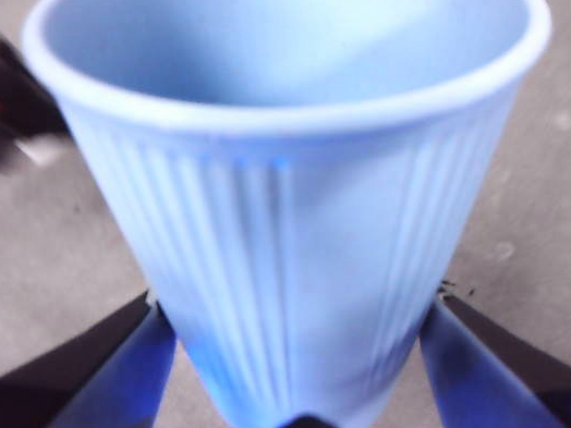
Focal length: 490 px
distance camera to the spot at (153, 312) - 10.8 centimeters
deeper object, the cup at pixel (291, 186) vs the spot at (142, 288) - the spot at (142, 288)
